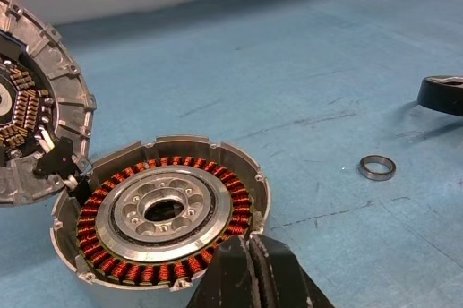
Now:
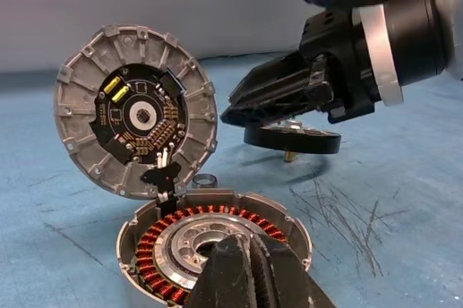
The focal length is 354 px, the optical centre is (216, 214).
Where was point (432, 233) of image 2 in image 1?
out of view
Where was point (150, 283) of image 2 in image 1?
moved
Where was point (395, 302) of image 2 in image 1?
out of view
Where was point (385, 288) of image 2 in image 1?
out of view
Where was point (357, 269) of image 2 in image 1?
out of view
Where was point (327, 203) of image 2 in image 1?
out of view
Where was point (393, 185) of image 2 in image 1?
out of view
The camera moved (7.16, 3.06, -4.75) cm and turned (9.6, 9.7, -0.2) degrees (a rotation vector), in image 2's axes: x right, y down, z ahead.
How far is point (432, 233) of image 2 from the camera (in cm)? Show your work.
Match in image 1: out of view, so can't triangulate
Estimated depth ≈ 24.8 cm
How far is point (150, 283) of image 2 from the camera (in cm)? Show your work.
Match in image 1: it moved, so can't triangulate
Estimated depth ≈ 15.5 cm
